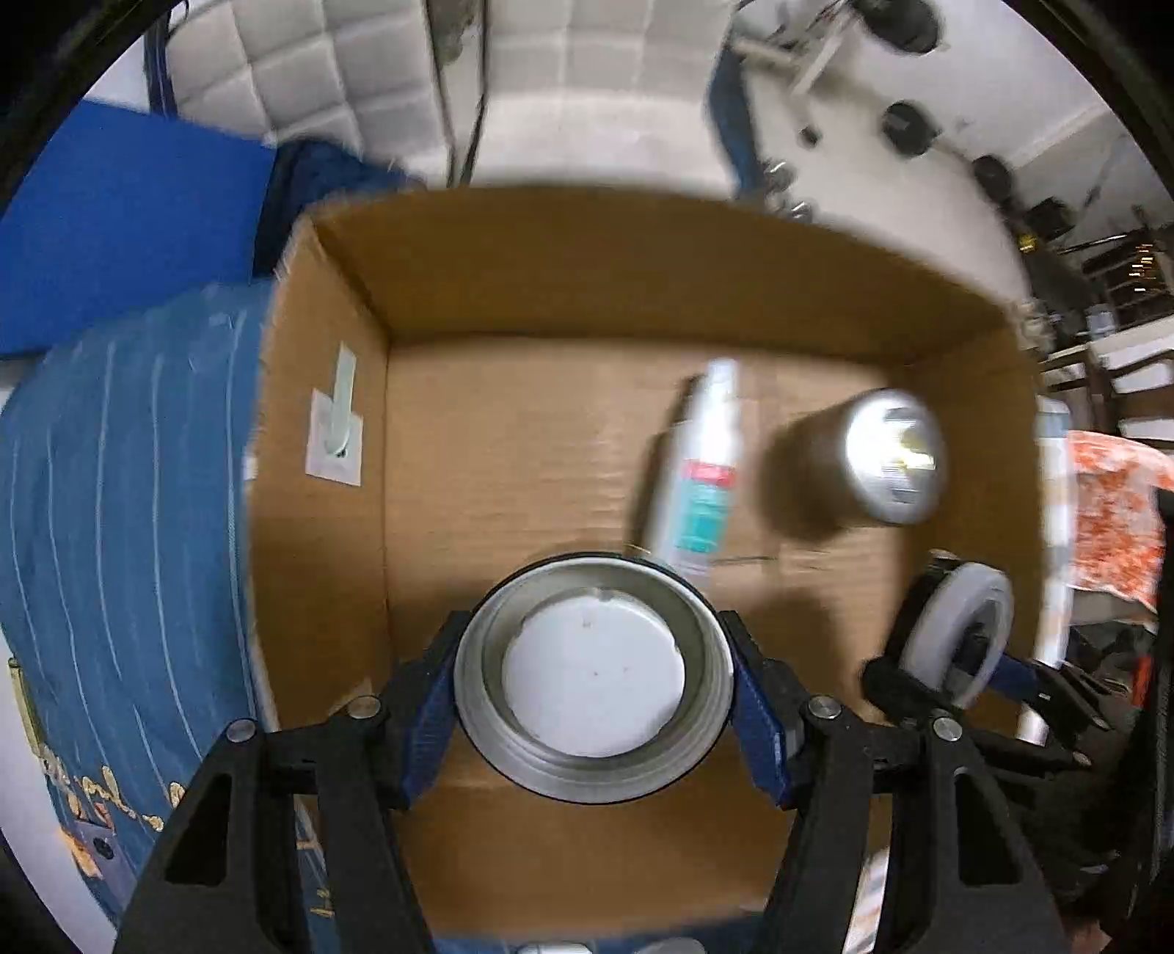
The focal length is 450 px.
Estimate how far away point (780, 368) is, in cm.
23.6
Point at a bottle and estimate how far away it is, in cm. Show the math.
Location: (690, 501)
Edge pixels: (665, 460), (734, 475)
Apparent size = √((734 - 665)² + (475 - 460)²) = 71 px
True size ≈ 3.3 cm
Distance = focal length × true size / apparent size = 450 × 3.3 / 71 = 20.9 cm
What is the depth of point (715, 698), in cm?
9.4
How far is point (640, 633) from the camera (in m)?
0.097
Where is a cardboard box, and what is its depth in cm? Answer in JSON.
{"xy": [527, 336], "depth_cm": 21.7}
